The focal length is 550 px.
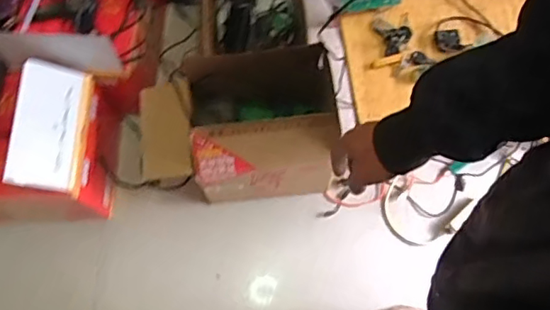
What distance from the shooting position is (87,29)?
1316 mm

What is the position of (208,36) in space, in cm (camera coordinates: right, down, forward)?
(-18.6, -33.3, 153.9)

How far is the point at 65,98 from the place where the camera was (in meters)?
1.237

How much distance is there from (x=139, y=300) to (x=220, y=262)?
210 millimetres

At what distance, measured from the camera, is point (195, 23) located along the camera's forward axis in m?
1.577

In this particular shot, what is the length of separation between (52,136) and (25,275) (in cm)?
69.1

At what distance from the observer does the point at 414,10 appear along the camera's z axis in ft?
3.340

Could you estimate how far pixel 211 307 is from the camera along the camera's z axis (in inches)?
54.63

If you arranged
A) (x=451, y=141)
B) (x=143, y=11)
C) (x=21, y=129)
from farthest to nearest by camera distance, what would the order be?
(x=143, y=11) → (x=21, y=129) → (x=451, y=141)

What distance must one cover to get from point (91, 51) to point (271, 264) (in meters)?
0.680

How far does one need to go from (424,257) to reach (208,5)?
2.916 feet

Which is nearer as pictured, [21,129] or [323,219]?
[21,129]

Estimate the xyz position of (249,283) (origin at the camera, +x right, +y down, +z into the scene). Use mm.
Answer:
(-65, 320, 1414)

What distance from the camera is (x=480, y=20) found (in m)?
1.006

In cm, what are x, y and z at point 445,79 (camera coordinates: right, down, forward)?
(16.8, -7.4, 54.1)

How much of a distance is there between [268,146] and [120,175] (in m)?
0.459

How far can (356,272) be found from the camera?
143.6 centimetres

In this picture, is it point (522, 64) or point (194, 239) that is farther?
point (194, 239)

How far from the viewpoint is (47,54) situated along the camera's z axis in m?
1.225

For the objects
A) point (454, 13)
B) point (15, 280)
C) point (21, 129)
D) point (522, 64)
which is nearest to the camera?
point (522, 64)

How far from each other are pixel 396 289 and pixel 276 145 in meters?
0.528

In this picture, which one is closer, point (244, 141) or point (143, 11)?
point (244, 141)

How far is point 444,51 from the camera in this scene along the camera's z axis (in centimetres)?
98.1
